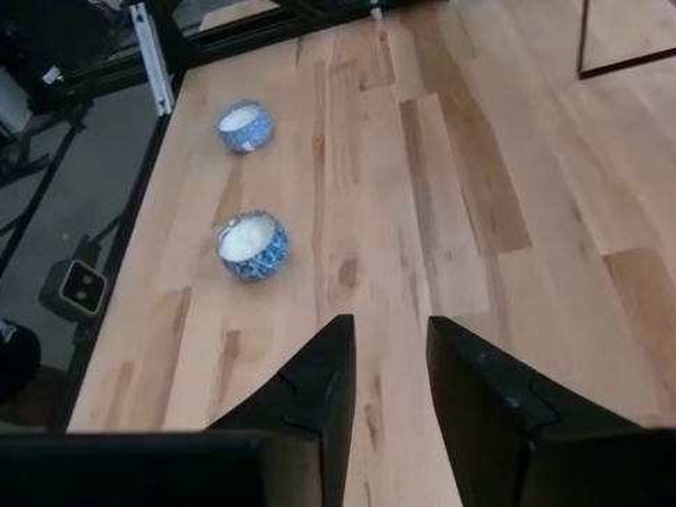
Prompt: Any idea how wide the blue patterned candle tin seen at (254,241) is in mm? Digits only.
Response: 61

Prompt: How far does the camera sit from the blue patterned candle tin seen at (254,241) in mm? Digits only.
Response: 403

